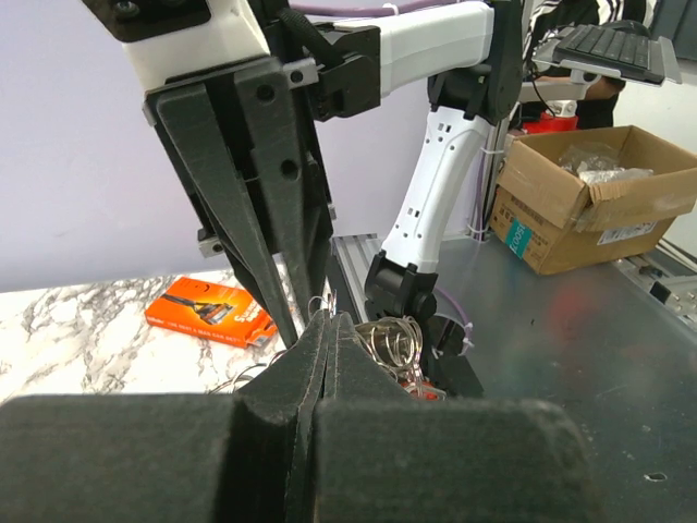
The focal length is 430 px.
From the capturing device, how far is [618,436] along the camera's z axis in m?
0.508

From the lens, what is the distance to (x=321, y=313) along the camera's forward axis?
14.2cm

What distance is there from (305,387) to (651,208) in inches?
32.47

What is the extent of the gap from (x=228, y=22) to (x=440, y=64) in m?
0.273

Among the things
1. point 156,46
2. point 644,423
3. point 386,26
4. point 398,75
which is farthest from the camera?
point 644,423

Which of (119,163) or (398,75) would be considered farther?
(119,163)

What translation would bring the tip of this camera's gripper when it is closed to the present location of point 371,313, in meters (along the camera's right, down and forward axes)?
(0.037, 0.050, 0.487)

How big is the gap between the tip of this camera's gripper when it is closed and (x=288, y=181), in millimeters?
68

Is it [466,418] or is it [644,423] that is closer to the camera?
[466,418]

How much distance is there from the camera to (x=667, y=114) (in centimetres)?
160.9

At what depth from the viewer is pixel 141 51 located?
0.161m

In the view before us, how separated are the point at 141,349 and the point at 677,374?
30.09 inches

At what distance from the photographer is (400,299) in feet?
1.733

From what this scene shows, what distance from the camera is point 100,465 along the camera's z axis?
3.1 cm

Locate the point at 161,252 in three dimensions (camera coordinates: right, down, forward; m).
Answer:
(-0.356, -0.027, 0.798)

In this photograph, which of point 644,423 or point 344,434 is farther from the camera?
point 644,423

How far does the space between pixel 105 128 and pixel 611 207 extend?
811 mm

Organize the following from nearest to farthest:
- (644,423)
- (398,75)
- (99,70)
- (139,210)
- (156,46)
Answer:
1. (156,46)
2. (398,75)
3. (644,423)
4. (99,70)
5. (139,210)

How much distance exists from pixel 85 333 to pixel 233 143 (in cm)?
59.7

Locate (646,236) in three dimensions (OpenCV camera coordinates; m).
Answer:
(0.551, -0.056, 0.788)

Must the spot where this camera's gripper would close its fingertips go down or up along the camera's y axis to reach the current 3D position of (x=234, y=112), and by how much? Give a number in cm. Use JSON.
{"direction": "up", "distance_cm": 8.4}

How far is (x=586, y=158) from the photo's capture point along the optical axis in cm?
81.5

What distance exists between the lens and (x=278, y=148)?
18.0 cm

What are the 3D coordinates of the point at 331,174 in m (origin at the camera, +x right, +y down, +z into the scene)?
(-0.037, -0.171, 0.796)

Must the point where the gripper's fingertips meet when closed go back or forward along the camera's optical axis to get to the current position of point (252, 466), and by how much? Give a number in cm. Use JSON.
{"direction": "back", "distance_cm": 10.4}

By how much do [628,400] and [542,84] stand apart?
559 millimetres

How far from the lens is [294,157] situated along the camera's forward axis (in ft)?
0.599
